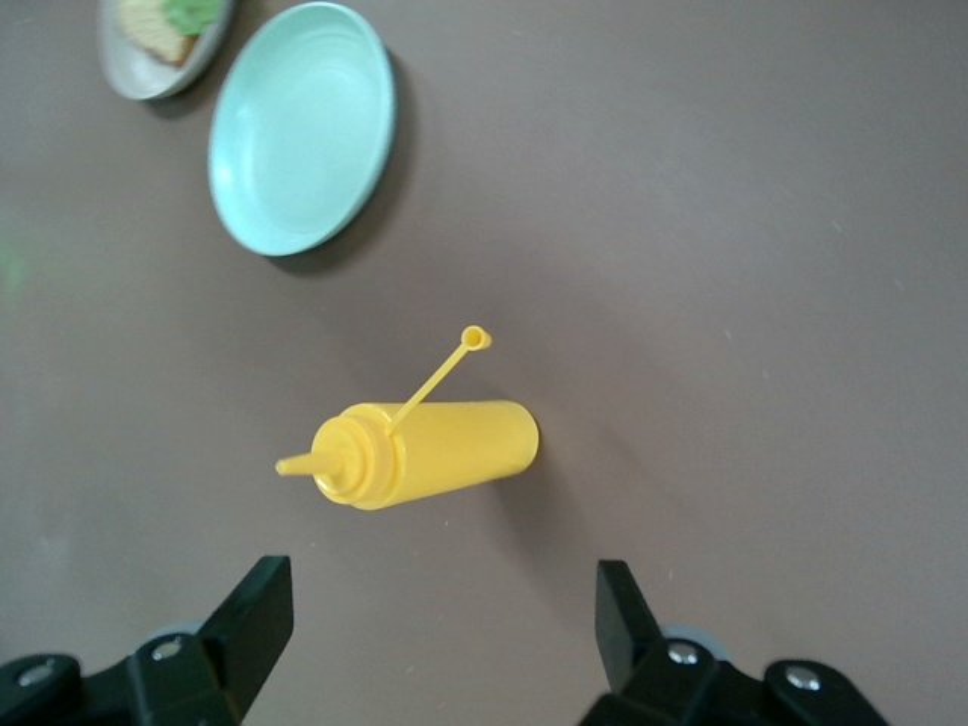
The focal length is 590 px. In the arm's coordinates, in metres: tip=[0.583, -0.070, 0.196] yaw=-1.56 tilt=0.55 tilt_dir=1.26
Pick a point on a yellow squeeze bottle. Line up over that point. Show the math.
Yellow squeeze bottle: pixel (381, 454)
Going straight down, the gripper lands at: (637, 483)
Error right in the picture ≈ -0.068 m
Error up in the picture ≈ 0.027 m
Picture right, in the arm's axes = (cos(yaw), sin(yaw)) = (cos(-1.56), sin(-1.56)) = (0.011, -1.000)
Picture up, in the arm's axes = (-sin(yaw), cos(yaw)) = (1.000, 0.011)
Move = error right · picture right + error up · picture up = -0.068 · (0.011, -1.000) + 0.027 · (1.000, 0.011) = (0.026, 0.068) m
Target = tip + move = (0.583, -0.070) + (0.026, 0.068) = (0.609, -0.002) m
Distance to move = √(0.026² + 0.068²) = 0.073 m
Lined up already (within 0.02 m)? 0.073 ≥ 0.02, so no
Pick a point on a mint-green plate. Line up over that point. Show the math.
Mint-green plate: pixel (300, 139)
Going straight down, the gripper lands at: (637, 483)
Error right in the picture ≈ -0.272 m
Error up in the picture ≈ 0.262 m
Picture right, in the arm's axes = (cos(yaw), sin(yaw)) = (cos(-1.56), sin(-1.56)) = (0.011, -1.000)
Picture up, in the arm's axes = (-sin(yaw), cos(yaw)) = (1.000, 0.011)
Move = error right · picture right + error up · picture up = -0.272 · (0.011, -1.000) + 0.262 · (1.000, 0.011) = (0.259, 0.275) m
Target = tip + move = (0.583, -0.070) + (0.259, 0.275) = (0.842, 0.205) m
Distance to move = √(0.259² + 0.275²) = 0.378 m
Lined up already (within 0.02 m)? 0.378 ≥ 0.02, so no
